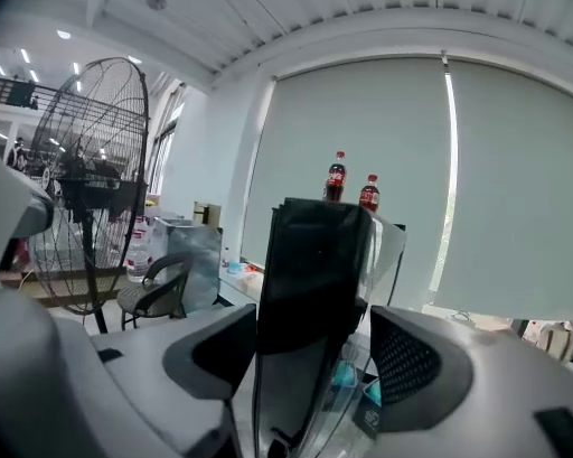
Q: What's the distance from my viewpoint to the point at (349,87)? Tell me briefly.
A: 1.14 metres, roughly.
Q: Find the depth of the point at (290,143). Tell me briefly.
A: I'd say 1.48 metres.
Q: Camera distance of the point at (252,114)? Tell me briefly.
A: Roughly 1.58 metres.
